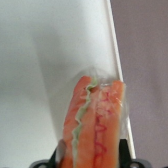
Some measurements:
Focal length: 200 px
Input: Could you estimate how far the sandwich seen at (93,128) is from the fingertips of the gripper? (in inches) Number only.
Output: 1.1
